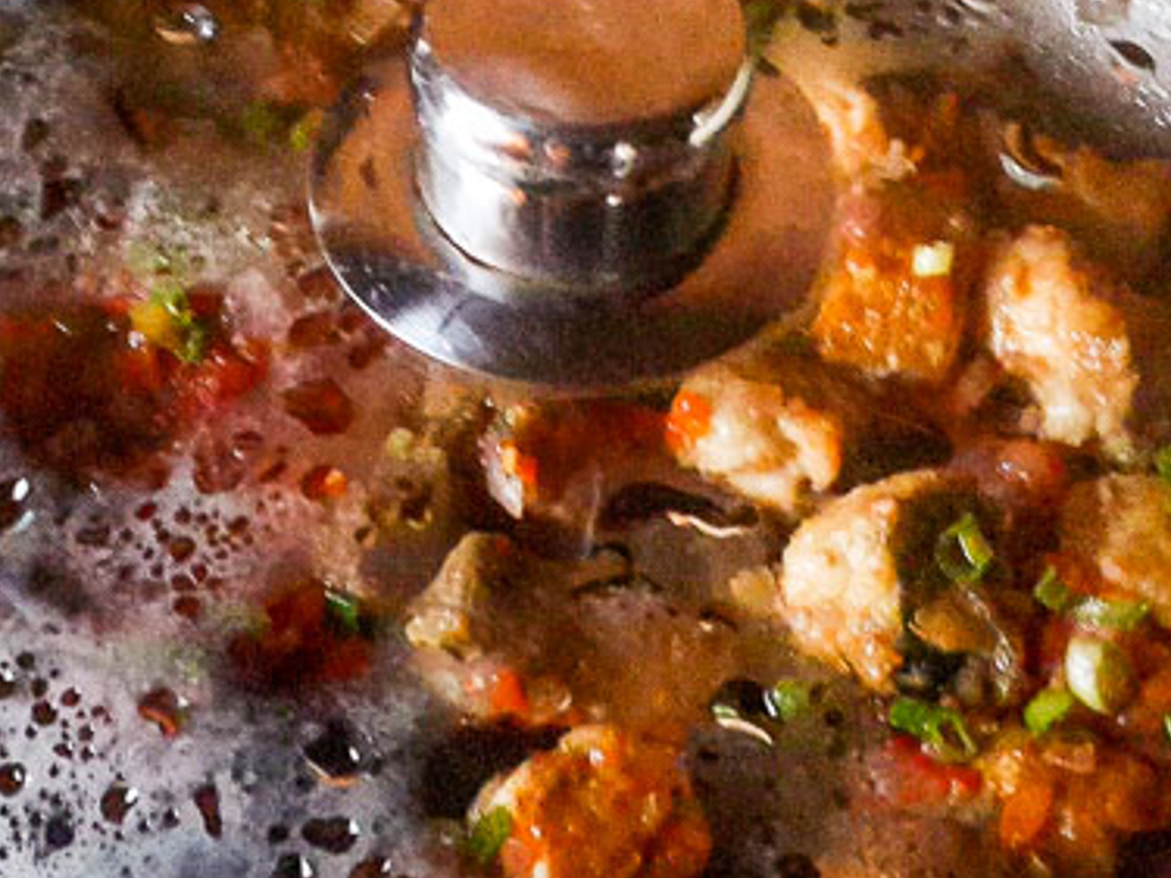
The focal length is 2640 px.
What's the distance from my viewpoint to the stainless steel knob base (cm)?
35
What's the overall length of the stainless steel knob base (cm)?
7
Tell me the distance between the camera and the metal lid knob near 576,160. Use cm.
33
